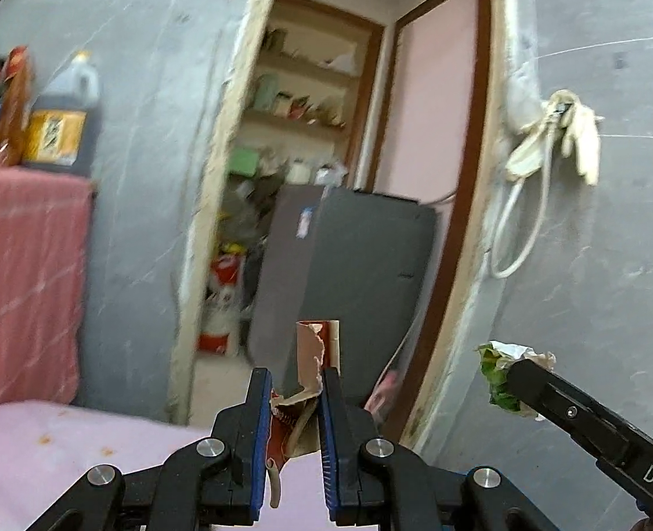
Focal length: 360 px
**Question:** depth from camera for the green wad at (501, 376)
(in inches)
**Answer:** 5.9in.

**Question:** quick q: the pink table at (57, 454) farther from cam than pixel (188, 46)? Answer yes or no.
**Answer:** No.

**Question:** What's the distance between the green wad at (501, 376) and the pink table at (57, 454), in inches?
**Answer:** 13.4in.

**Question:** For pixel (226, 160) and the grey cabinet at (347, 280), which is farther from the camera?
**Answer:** The grey cabinet at (347, 280).

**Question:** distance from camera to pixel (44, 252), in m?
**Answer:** 0.358m.

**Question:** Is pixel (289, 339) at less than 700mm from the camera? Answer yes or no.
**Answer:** No.

